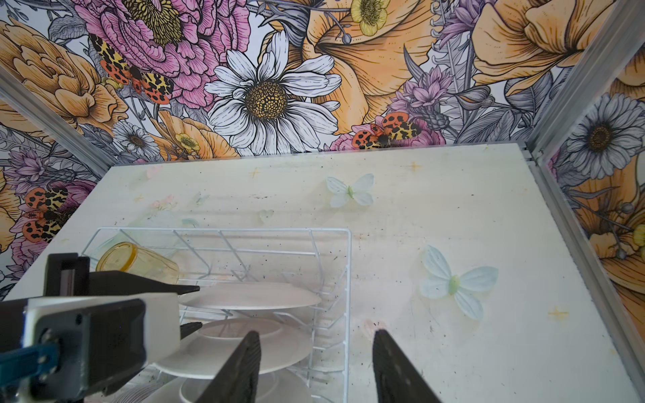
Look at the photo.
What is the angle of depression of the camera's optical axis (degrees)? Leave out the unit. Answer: 51
